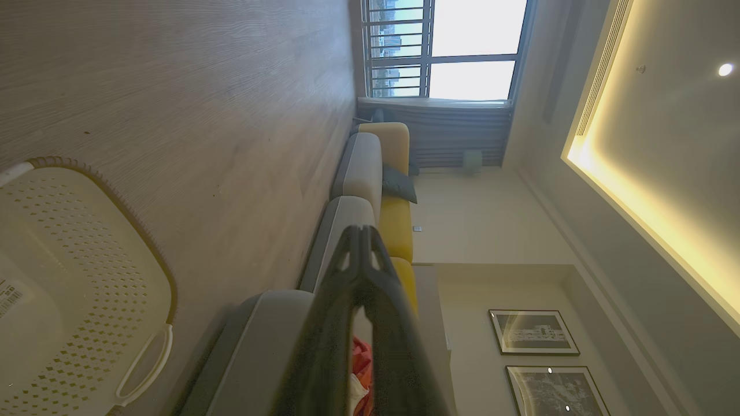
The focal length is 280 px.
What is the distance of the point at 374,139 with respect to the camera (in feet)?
9.740

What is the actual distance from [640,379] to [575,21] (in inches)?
151.94

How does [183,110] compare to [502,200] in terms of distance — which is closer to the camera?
[183,110]

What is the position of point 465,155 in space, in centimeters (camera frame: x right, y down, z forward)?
(146.0, -63.3, 415.5)

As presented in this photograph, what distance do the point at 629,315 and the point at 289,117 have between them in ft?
10.484

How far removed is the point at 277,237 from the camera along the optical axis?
121.8 centimetres

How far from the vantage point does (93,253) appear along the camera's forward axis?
39.4cm

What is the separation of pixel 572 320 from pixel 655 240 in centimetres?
102.6

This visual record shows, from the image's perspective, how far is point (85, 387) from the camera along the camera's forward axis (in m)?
0.346

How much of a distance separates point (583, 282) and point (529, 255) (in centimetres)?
53.0

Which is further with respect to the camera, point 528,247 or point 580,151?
point 580,151

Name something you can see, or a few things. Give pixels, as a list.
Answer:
- window (444,51)

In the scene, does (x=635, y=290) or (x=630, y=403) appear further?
(x=635, y=290)

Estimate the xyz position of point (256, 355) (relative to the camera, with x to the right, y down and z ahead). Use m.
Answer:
(-0.260, 0.373, 0.659)

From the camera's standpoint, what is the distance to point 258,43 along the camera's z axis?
105.2 cm

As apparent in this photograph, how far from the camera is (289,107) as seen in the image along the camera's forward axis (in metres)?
1.378

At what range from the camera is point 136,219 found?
0.370 metres

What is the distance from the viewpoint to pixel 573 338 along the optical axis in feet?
8.275
